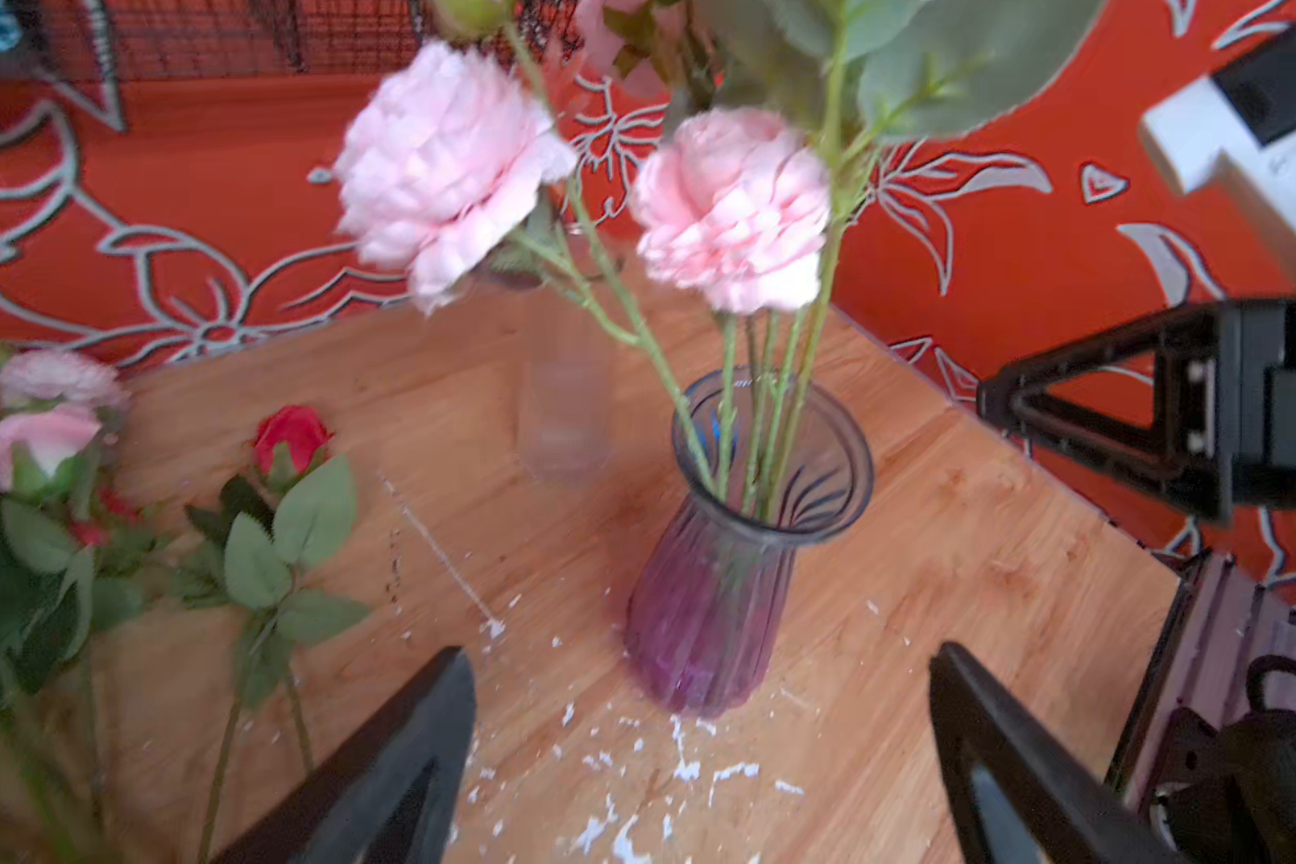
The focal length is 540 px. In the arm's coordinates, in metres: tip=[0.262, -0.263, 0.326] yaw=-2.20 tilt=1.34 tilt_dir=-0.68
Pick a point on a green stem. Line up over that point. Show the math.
Green stem: pixel (291, 684)
Spot straight below the gripper: below the picture
Error right in the picture ≈ -0.199 m
Error up in the picture ≈ 0.101 m
Picture right, in the arm's axes = (cos(yaw), sin(yaw)) = (cos(-2.20), sin(-2.20)) = (-0.589, -0.808)
Picture up, in the arm's axes = (-sin(yaw), cos(yaw)) = (0.808, -0.589)
Move = error right × picture right + error up × picture up = -0.199 × (-0.589, -0.808) + 0.101 × (0.808, -0.589) = (0.199, 0.101) m
New position = tip + move = (0.262, -0.263) + (0.199, 0.101) = (0.461, -0.162) m
Length of the move = √(0.199² + 0.101²) = 0.223 m
Lined up already (within 0.02 m)? 0.223 ≥ 0.02, so no
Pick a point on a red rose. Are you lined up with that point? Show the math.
Red rose: pixel (296, 429)
Spot straight below the gripper: below the picture
Error right in the picture ≈ -0.261 m
Error up in the picture ≈ 0.252 m
Picture right, in the arm's axes = (cos(yaw), sin(yaw)) = (cos(-2.20), sin(-2.20)) = (-0.589, -0.808)
Picture up, in the arm's axes = (-sin(yaw), cos(yaw)) = (0.808, -0.589)
Move = error right × picture right + error up × picture up = -0.261 × (-0.589, -0.808) + 0.252 × (0.808, -0.589) = (0.357, 0.062) m
New position = tip + move = (0.262, -0.263) + (0.357, 0.062) = (0.619, -0.201) m
Length of the move = √(0.357² + 0.062²) = 0.362 m
Lined up (within 0.02 m)? 0.362 ≥ 0.02, so no
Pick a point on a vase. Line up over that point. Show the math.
Vase: pixel (704, 610)
Spot straight below the gripper: below the picture
Error right in the picture ≈ 0.044 m
Error up in the picture ≈ 0.111 m
Picture right, in the arm's axes = (cos(yaw), sin(yaw)) = (cos(-2.20), sin(-2.20)) = (-0.589, -0.808)
Picture up, in the arm's axes = (-sin(yaw), cos(yaw)) = (0.808, -0.589)
Move = error right × picture right + error up × picture up = 0.044 × (-0.589, -0.808) + 0.111 × (0.808, -0.589) = (0.064, -0.101) m
New position = tip + move = (0.262, -0.263) + (0.064, -0.101) = (0.326, -0.364) m
Length of the move = √(0.064² + (-0.101)²) = 0.120 m
Lined up already (within 0.02 m)? 0.120 ≥ 0.02, so no
